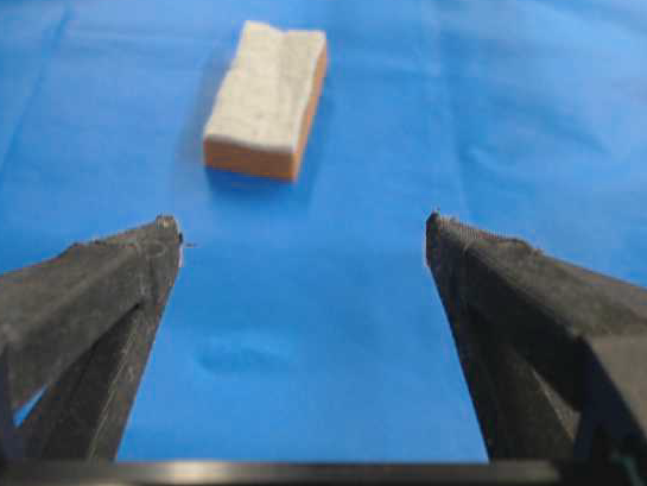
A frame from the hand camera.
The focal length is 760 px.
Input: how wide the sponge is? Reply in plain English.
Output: Looks like 61mm.
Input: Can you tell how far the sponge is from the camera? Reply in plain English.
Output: Roughly 453mm.
